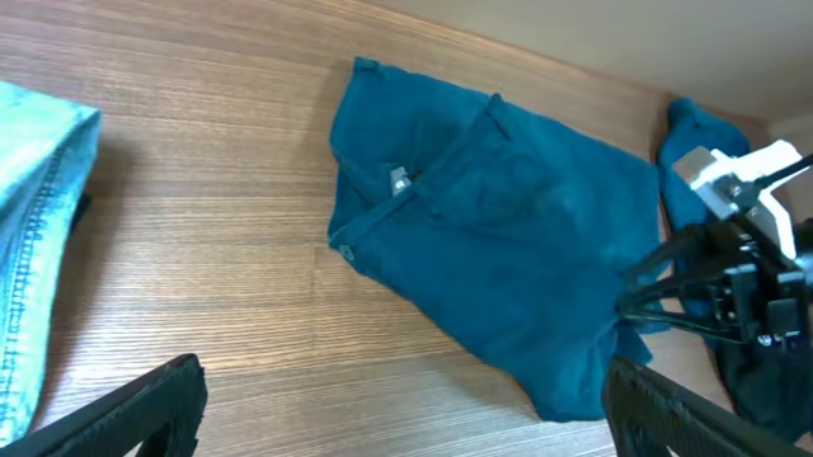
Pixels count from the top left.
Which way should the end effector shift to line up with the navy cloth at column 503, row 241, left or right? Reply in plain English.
The navy cloth at column 503, row 241 lies to the gripper's right.
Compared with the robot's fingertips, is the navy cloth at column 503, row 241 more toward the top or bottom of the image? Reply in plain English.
The navy cloth at column 503, row 241 is nearer the top of the image than the robot's fingertips.
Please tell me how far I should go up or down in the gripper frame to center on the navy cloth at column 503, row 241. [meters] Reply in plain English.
For the arm to point straight at the navy cloth at column 503, row 241, its up/down shift in the gripper frame is 0.127 metres down.
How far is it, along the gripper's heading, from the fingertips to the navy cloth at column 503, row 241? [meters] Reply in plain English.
The approach-axis offset between the TCP and the navy cloth at column 503, row 241 is 0.308 metres.
